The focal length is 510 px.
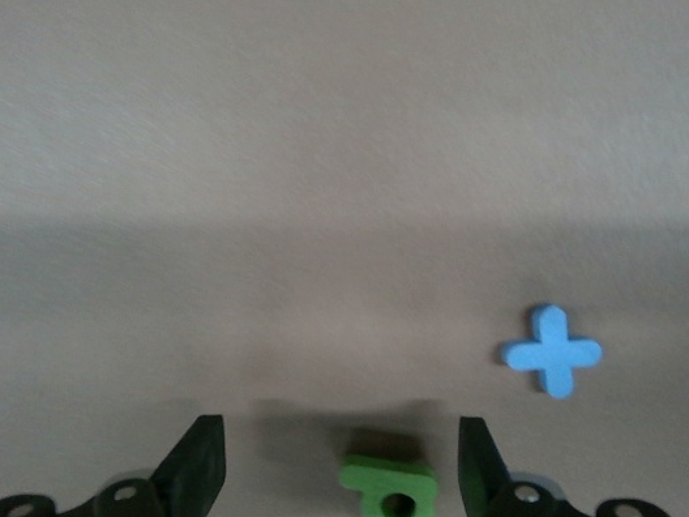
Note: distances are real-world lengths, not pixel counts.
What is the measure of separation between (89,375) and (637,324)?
180 millimetres

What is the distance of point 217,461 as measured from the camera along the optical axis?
15.2cm

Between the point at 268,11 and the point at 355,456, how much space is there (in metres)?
0.144

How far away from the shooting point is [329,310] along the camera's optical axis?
6.44 inches

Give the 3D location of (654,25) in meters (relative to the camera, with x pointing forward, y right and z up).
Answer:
(0.150, 0.096, 0.072)

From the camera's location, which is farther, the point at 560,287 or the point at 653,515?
the point at 560,287

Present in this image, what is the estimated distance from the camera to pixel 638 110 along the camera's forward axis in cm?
15.3

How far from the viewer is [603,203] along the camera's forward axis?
0.156 metres

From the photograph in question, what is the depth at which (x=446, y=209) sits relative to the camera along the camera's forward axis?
159 mm

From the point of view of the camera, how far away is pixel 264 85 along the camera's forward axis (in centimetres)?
15.7

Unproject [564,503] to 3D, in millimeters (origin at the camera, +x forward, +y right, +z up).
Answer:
(111, 50, -55)

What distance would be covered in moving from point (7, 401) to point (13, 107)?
3.72 inches

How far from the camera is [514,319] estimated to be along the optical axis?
6.36 inches

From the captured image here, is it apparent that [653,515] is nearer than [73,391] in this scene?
Yes

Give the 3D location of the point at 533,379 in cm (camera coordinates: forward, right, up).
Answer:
(16.3, 6.2, -4.0)

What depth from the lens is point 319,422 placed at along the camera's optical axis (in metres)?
0.168

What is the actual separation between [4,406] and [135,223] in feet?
0.248

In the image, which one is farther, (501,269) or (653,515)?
(501,269)

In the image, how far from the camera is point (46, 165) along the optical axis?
0.533 ft

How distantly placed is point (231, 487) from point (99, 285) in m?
0.080

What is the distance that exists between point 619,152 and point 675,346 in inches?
2.63
